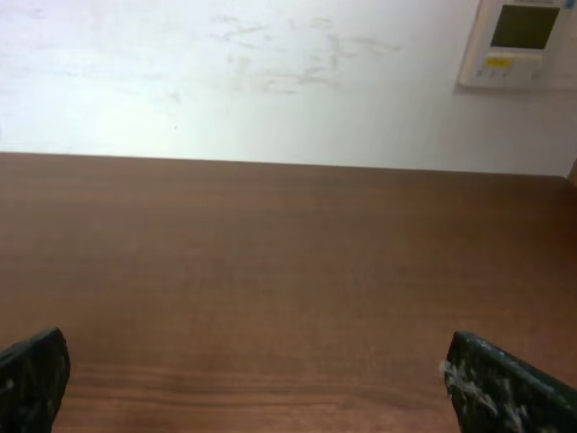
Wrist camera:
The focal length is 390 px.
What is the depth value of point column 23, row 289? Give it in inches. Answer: 13.0 in
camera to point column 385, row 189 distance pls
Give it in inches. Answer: 22.8 in
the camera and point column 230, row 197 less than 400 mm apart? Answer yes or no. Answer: no
